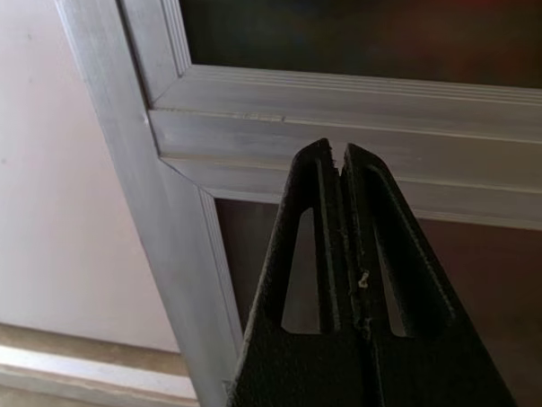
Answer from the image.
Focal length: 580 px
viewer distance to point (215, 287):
19.2 in
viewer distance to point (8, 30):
24.5 in
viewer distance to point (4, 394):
50.5 in
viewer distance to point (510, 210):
13.8 in
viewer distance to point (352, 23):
11.7 in
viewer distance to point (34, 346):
45.4 in
